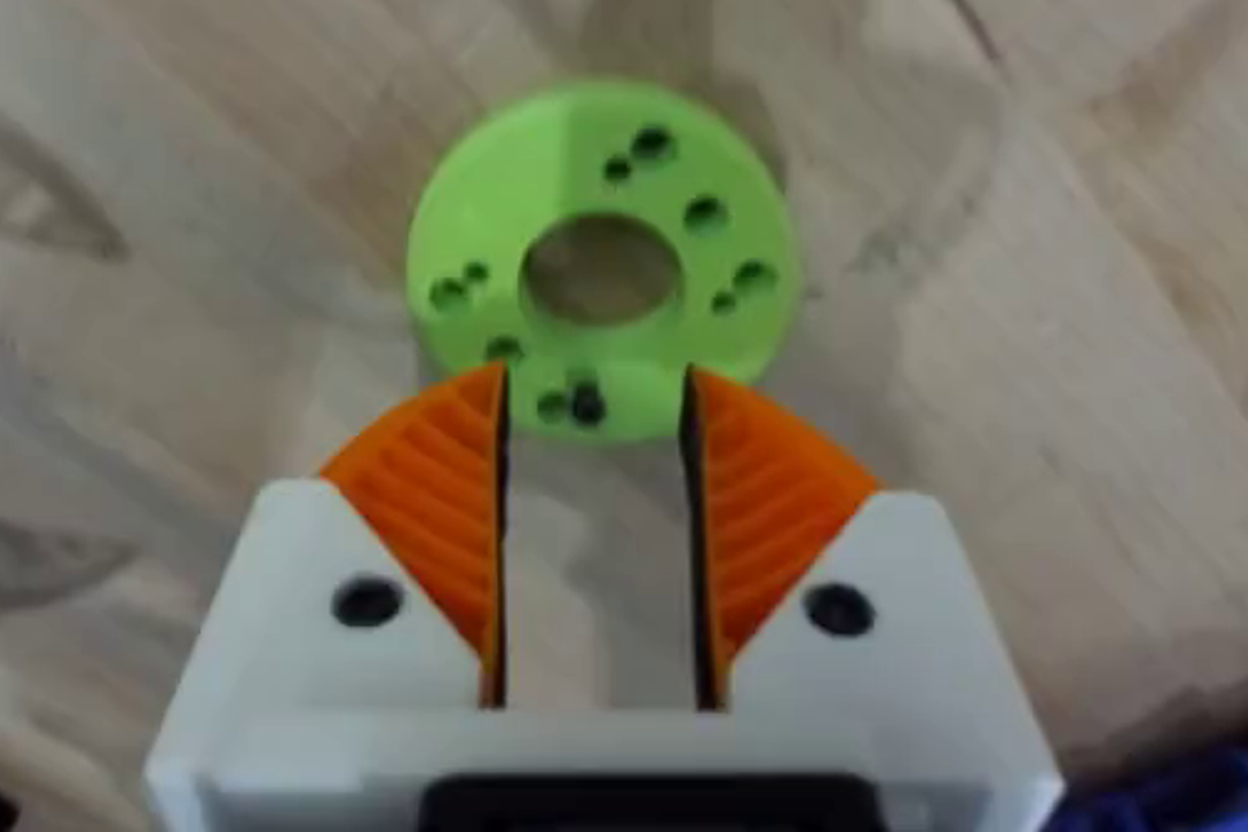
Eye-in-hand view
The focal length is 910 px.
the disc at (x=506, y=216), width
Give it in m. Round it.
0.09 metres
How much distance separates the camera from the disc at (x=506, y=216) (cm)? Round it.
20 centimetres
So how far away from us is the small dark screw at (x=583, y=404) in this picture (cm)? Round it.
22 centimetres
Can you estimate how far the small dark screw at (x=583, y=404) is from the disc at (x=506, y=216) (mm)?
50 millimetres
